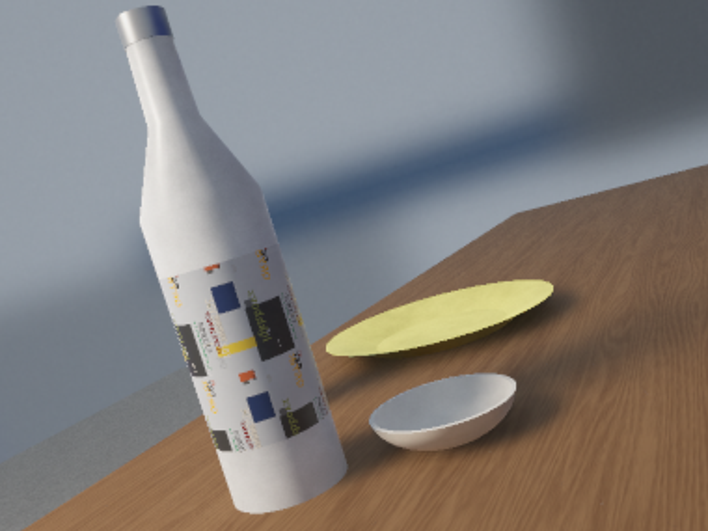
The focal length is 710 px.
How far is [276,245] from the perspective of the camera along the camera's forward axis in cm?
42.9

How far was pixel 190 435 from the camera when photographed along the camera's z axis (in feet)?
2.084

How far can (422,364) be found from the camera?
64.6cm

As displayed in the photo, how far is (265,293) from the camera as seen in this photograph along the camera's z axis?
409 millimetres

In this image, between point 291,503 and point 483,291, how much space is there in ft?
1.531

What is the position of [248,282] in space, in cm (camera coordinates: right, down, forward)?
(-6.1, 1.0, 40.3)

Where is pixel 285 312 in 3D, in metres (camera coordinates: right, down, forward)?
(-0.041, 0.028, 0.418)

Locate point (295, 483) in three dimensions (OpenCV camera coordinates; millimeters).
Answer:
(-35, 129, 411)

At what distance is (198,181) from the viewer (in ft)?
1.308

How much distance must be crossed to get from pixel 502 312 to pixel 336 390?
0.691 ft

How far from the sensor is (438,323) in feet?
2.566

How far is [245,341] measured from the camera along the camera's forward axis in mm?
402

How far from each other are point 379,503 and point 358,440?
0.364 ft

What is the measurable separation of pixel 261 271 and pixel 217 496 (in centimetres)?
16.4

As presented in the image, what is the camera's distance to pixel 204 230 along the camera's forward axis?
39.6cm

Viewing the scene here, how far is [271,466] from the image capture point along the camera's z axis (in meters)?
0.408
